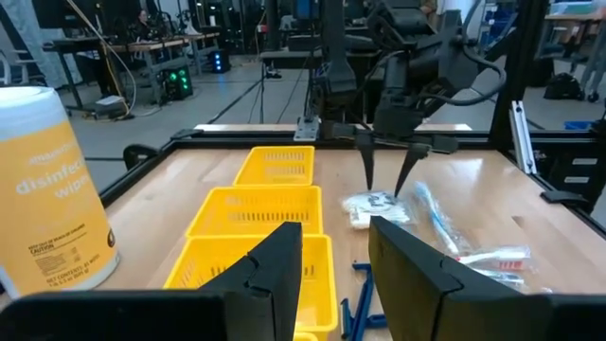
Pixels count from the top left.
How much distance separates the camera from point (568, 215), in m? 0.438
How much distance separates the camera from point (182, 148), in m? 0.722
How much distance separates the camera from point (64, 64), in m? 4.001
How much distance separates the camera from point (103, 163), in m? 2.753
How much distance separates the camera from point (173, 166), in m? 0.636
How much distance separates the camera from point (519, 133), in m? 0.586
